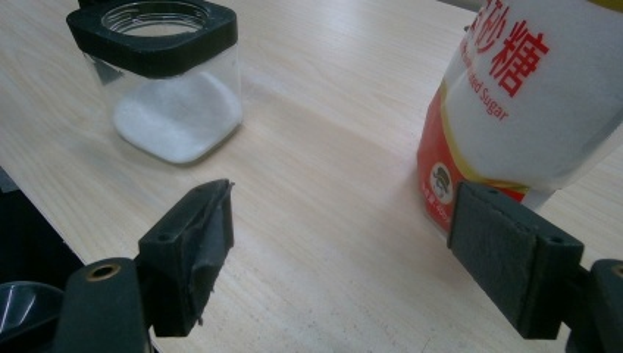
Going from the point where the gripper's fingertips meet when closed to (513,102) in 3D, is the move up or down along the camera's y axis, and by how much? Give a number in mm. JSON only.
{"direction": "up", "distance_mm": 36}

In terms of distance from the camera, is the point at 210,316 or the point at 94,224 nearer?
the point at 210,316

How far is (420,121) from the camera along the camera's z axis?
273 mm

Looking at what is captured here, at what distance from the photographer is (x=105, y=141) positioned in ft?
0.744

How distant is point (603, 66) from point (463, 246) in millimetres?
72

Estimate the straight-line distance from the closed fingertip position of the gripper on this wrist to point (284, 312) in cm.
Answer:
7.5

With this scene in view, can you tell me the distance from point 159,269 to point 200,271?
0.41 inches

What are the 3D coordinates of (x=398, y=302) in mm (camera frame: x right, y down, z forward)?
(45, 64, 162)

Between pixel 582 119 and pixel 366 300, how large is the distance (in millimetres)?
117

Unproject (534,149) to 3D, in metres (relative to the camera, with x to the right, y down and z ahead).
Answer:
(0.087, -0.011, 0.124)

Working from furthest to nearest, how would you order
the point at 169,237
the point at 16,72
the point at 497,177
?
the point at 16,72
the point at 497,177
the point at 169,237

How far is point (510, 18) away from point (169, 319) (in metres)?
0.155

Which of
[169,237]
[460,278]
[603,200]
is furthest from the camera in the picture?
[603,200]

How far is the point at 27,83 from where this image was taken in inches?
10.61

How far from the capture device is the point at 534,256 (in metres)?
0.068

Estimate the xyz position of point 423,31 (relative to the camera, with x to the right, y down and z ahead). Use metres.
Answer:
(0.148, -0.189, 0.416)

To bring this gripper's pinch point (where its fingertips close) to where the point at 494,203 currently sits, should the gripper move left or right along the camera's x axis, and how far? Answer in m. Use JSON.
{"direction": "right", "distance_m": 0.039}

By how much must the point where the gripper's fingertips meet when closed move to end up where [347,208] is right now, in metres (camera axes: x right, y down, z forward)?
(0.014, 0.013, 0.089)

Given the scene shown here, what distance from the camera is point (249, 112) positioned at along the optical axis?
0.264 m

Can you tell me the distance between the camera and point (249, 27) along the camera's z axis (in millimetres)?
382

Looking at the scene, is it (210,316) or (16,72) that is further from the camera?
(16,72)

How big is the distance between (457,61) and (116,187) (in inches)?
8.49

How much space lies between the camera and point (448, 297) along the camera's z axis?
166 millimetres

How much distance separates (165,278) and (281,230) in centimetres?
12.3

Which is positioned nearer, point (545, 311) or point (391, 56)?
point (545, 311)

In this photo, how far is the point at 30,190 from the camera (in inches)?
7.58

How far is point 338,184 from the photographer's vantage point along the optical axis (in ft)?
0.705
